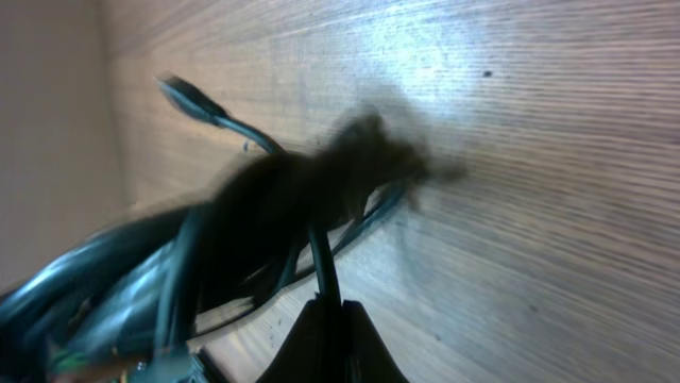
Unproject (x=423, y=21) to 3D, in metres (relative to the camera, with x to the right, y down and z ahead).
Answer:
(0.045, -0.088, 0.178)

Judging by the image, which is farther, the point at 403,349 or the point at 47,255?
the point at 47,255

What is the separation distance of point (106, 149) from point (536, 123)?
84.0 centimetres

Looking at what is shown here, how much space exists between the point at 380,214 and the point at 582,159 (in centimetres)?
11.5

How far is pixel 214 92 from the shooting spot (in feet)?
1.195

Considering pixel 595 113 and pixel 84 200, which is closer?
pixel 595 113

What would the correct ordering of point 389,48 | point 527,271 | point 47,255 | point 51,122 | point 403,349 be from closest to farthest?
point 527,271 < point 389,48 < point 403,349 < point 51,122 < point 47,255

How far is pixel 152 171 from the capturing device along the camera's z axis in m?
0.593

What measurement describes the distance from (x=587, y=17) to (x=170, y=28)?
438 mm

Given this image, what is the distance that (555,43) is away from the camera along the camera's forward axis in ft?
0.453

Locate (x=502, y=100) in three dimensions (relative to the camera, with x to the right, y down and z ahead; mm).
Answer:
(76, -41, 157)

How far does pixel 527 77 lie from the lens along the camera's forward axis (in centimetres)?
14.7

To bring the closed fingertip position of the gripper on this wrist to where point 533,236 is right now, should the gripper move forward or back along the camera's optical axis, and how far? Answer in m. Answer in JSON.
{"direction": "forward", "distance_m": 0.063}

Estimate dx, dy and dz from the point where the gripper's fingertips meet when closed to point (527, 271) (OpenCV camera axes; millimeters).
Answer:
(91, 4, 68)

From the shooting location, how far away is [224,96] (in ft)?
1.143

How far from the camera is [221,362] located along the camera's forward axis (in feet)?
1.655

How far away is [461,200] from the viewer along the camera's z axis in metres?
0.181

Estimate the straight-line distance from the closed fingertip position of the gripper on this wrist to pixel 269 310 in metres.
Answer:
0.290

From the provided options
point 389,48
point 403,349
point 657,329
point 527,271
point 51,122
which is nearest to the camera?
point 657,329

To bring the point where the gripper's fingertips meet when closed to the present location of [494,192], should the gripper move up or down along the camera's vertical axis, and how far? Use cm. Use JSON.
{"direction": "up", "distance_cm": 3.4}

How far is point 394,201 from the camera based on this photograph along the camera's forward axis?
0.213m

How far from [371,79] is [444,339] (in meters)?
0.162

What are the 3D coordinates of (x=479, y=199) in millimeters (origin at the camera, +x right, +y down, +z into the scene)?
(72, 4, 173)

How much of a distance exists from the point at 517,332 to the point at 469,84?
125mm

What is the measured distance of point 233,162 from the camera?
0.360 metres

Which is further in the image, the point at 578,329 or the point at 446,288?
the point at 446,288

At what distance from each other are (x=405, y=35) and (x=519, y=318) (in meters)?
0.158
